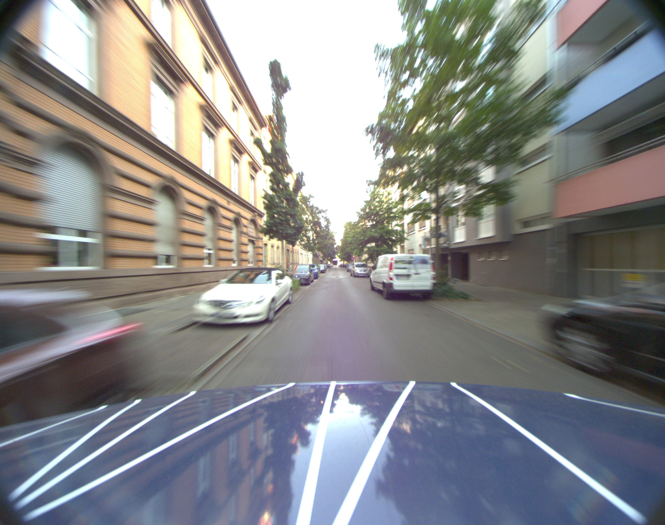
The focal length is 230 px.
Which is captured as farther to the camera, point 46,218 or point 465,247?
point 465,247

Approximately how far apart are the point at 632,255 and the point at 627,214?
1520mm

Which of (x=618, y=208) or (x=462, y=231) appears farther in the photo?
(x=462, y=231)

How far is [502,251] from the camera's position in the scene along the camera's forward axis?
11638mm

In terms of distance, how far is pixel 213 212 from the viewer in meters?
12.8

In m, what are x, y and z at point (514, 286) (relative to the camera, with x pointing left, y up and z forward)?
(-8.42, -1.02, 10.89)

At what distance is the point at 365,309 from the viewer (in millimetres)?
8304

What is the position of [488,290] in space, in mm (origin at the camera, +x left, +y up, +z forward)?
(-7934, -1287, 11983)

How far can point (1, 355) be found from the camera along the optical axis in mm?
1371

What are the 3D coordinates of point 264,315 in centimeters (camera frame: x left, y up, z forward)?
(167, -122, 561)

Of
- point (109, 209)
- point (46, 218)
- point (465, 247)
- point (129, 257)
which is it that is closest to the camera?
point (46, 218)

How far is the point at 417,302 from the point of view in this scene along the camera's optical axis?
32.9 feet

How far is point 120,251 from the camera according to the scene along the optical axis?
714 cm

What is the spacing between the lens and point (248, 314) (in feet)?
17.7

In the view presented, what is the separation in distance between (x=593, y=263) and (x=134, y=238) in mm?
15316

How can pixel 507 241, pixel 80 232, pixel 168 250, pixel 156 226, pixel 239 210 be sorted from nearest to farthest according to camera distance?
pixel 80 232, pixel 156 226, pixel 168 250, pixel 507 241, pixel 239 210

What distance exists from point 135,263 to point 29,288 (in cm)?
276

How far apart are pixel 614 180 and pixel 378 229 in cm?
1884

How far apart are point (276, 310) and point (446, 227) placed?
1566 centimetres

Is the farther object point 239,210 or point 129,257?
point 239,210

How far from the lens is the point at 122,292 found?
7.15m

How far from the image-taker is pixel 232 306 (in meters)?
5.30

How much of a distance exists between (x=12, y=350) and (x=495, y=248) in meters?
15.0
